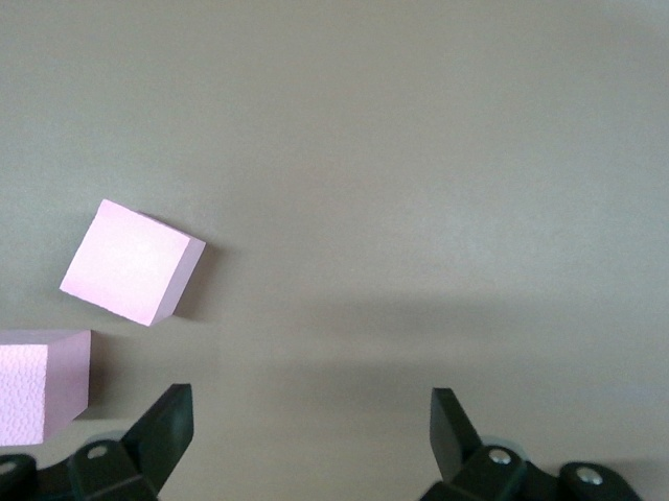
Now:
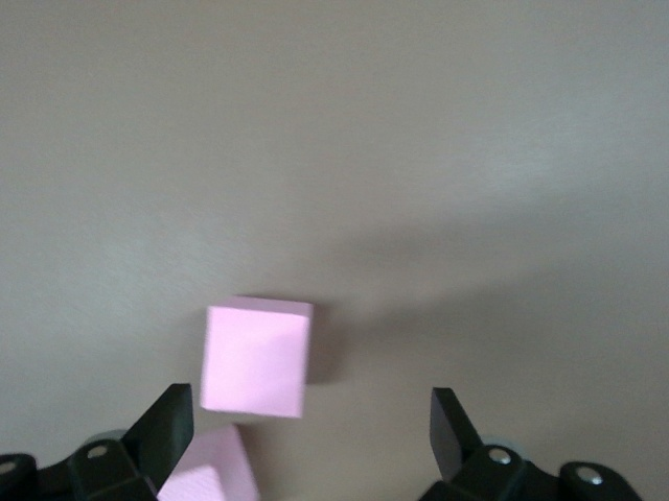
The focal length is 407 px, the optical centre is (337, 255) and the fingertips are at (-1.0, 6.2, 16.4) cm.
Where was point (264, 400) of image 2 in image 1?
[122, 300]
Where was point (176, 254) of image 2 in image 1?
[92, 153]
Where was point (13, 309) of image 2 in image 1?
out of view
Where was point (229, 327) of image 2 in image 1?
[113, 222]
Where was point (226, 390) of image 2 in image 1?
[87, 279]
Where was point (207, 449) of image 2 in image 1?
[50, 334]
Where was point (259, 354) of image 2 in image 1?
[132, 256]
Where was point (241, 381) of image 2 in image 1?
[106, 276]
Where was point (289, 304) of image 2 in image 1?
[183, 232]
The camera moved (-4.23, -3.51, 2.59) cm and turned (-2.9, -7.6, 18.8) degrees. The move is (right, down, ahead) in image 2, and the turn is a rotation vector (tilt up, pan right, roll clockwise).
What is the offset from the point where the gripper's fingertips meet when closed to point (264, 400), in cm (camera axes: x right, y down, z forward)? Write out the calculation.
Same point in image 1: (122, 300)
Lens distortion: small
With the camera's turn undone = (122, 300) rotated by (2.9, 7.6, -18.8) degrees = (208, 332)
Shift in y = 332 - 400 = -68 px
Pixels from centre = 332 - 255 = 77 px
Depth = (focal length × move down - pixels from centre × move ahead) / shift = (407 × (-3.51) - 77 × 2.59) / (-68) = (-1428.57 - 199.43) / (-68) = -1628 / (-68) = 23.9 cm
Right of the camera = (x - centre x) × depth / focal length = (264 - 337) × 23.9 / 407 = -4.3 cm
Down from the camera = (y - centre y) × depth / focal length = (400 - 255) × 23.9 / 407 = 8.5 cm
From the fingertips = (right, down, depth) - fingertips = (-4.3, 8.5, 23.9) - (-1.0, 6.2, 16.4) = (-3.3, 2.3, 7.5) cm
Would closing now pinch that exact spot? no
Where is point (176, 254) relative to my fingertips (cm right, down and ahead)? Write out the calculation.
Same point in image 1: (92, 153)
Lens distortion: small
With the camera's turn undone = (92, 153) rotated by (2.9, 7.6, -18.8) degrees = (137, 210)
Shift in y = 210 - 254 = -44 px
Pixels from centre = 210 - 255 = -45 px
Depth = (focal length × move down - pixels from centre × move ahead) / shift = (407 × (-3.51) - (-45) × 2.59) / (-44) = (-1428.57 - (-116.55)) / (-44) = -1312.02 / (-44) = 29.8 cm
Right of the camera = (x - centre x) × depth / focal length = (176 - 337) × 29.8 / 407 = -11.8 cm
Down from the camera = (y - centre y) × depth / focal length = (254 - 255) × 29.8 / 407 = -0.1 cm
From the fingertips = (right, down, depth) - fingertips = (-11.8, -0.1, 29.8) - (-1.0, 6.2, 16.4) = (-10.8, -6.3, 13.4) cm
Would closing now pinch that exact spot? no
